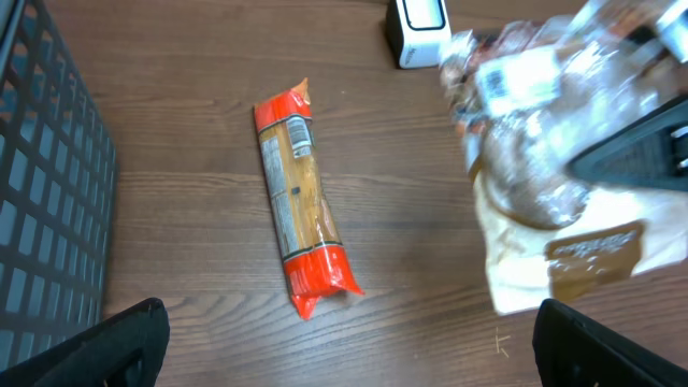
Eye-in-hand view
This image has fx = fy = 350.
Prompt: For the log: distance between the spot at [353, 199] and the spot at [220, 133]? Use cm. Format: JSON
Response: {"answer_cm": 20.9}

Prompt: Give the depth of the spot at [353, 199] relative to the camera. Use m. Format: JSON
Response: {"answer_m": 0.490}

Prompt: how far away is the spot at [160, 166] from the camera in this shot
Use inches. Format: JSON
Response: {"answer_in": 18.1}

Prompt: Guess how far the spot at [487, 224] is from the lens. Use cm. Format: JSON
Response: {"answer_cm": 25.8}

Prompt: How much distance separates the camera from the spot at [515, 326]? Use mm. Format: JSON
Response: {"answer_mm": 458}

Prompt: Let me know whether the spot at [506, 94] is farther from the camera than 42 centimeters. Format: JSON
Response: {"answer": false}

